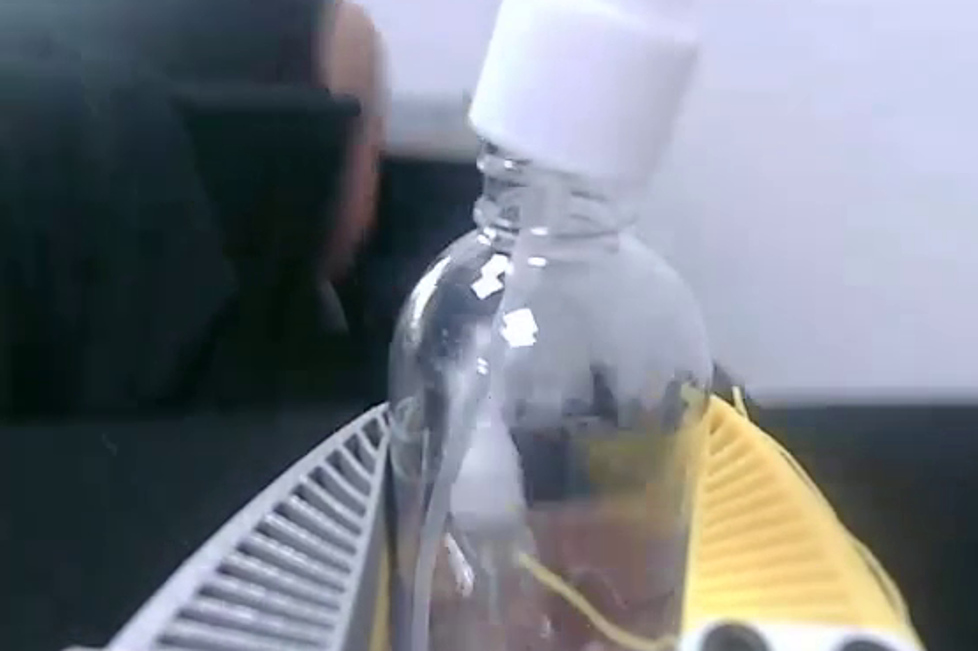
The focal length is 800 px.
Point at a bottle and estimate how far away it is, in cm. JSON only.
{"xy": [551, 355], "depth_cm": 9.5}
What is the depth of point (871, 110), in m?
1.004
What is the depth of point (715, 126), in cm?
132.6
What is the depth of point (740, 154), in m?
1.262
